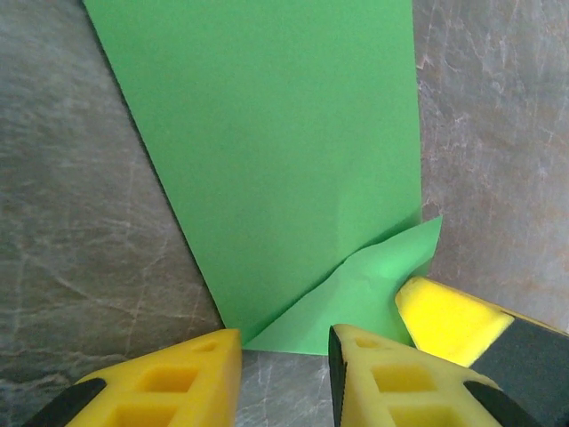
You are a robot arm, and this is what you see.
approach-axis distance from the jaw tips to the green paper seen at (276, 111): 1.1 inches
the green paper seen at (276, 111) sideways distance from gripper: 0.1 inches to the left
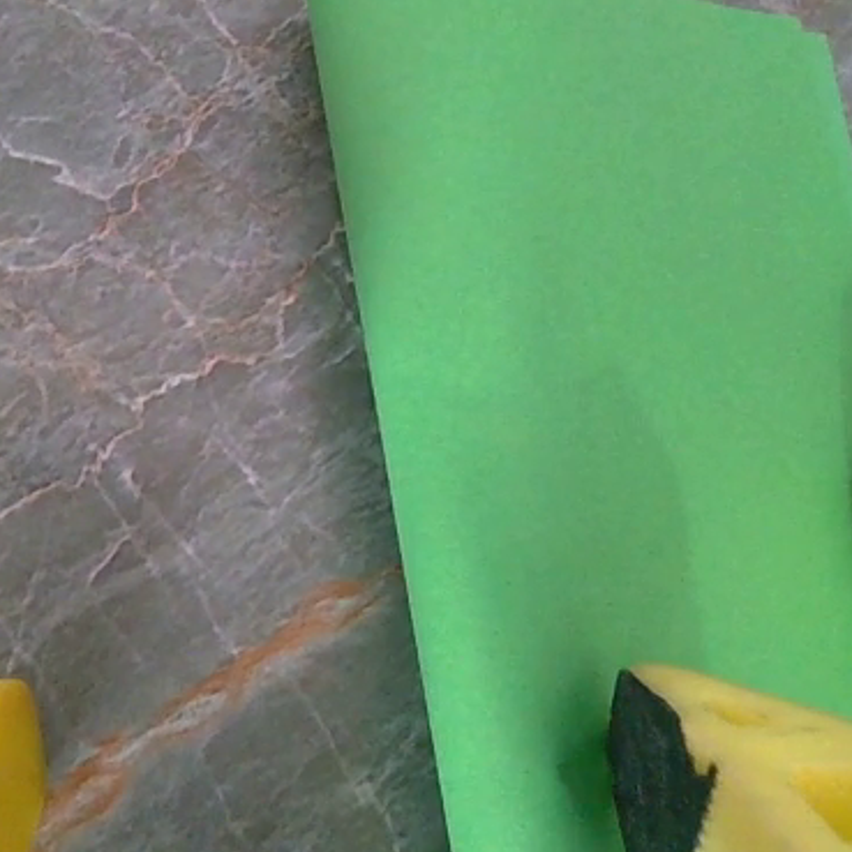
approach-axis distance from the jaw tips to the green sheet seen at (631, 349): 1.6 inches
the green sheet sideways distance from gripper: 1.6 inches to the right
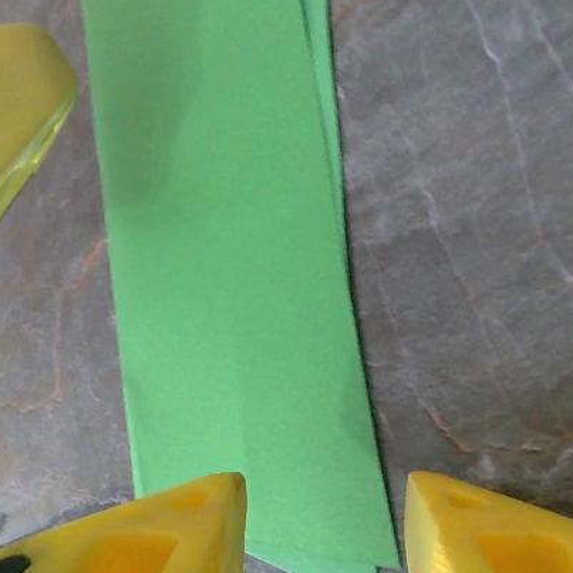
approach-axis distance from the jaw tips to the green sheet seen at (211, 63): 3.0 inches
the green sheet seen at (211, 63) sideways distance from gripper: 1.1 inches to the left
